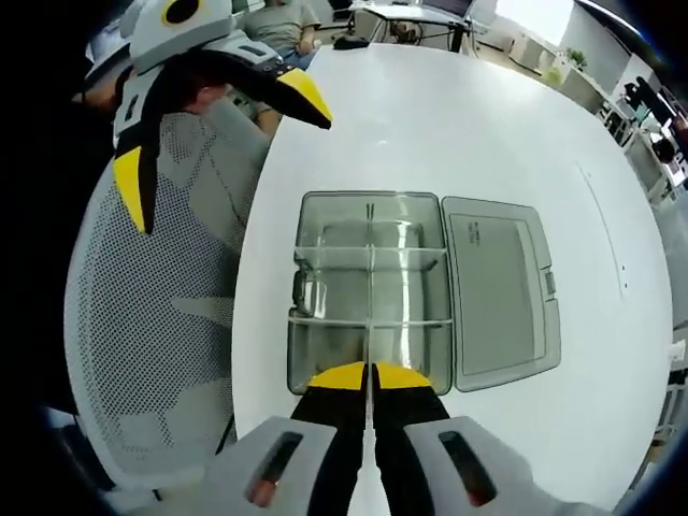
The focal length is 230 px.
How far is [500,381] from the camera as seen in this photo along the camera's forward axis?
0.143 m

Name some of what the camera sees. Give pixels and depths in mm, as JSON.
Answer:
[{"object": "divider", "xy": [371, 290], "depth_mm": 207}, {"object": "white table", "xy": [452, 129], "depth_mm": 282}, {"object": "open lid", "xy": [500, 289], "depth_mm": 175}]

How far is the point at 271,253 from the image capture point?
22.3 cm

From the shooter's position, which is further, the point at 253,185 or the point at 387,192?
the point at 253,185

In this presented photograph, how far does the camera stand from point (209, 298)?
0.216 meters

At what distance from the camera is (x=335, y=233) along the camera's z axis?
0.225 m

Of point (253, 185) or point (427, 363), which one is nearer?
point (427, 363)

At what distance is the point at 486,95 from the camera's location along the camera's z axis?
33.3 centimetres

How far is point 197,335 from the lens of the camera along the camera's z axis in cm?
19.3

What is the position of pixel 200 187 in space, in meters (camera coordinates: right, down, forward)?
(-0.187, -0.088, 0.205)

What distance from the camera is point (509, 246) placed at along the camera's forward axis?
188 mm

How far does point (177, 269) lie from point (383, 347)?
226mm

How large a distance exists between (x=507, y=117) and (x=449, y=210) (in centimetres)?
33.2

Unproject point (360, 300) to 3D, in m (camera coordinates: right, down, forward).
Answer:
(-0.001, 0.034, 0.205)

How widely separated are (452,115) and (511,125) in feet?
0.431

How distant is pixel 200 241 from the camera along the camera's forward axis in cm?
21.2

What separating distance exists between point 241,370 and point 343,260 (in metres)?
0.149

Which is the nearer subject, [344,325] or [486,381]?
[486,381]
